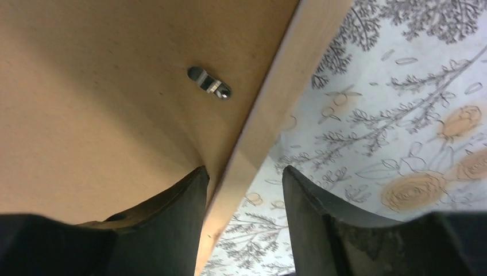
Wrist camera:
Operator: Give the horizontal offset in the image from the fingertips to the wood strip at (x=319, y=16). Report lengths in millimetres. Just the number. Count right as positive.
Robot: 30
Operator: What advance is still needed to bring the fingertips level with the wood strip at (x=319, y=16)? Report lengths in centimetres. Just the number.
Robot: 1.9
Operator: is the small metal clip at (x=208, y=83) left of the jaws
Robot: yes
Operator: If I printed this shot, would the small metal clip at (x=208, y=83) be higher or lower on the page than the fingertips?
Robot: higher
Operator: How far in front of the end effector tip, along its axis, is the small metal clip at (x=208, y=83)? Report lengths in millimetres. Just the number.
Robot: 12
